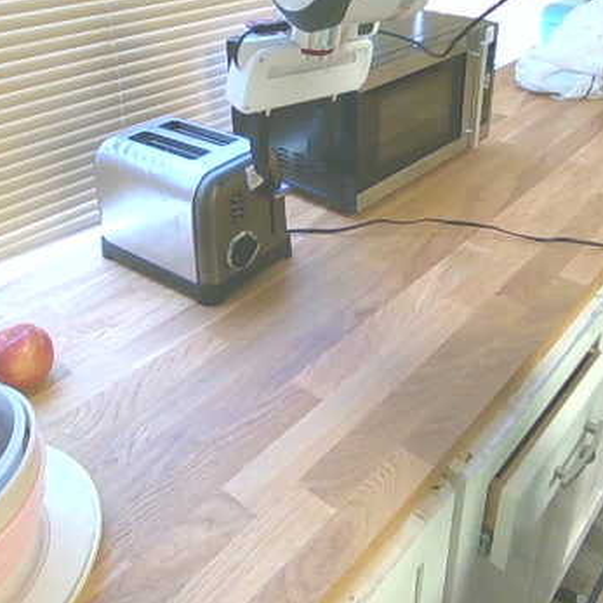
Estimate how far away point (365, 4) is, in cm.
64.4
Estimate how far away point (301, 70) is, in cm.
80.1
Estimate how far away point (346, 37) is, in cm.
79.0
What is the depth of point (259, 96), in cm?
77.3
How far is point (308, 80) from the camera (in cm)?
81.6
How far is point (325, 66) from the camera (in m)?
0.826
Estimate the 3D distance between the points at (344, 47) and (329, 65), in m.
0.029
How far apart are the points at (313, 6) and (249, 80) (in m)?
0.159
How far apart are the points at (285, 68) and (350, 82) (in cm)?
11.5
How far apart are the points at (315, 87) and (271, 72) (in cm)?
7.6
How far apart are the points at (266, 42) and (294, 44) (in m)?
0.034
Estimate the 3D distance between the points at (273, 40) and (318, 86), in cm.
9.2
